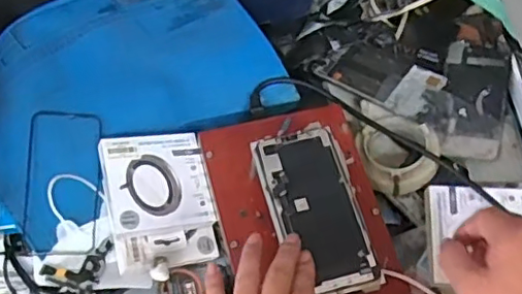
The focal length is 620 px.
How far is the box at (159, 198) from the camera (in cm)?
64.4
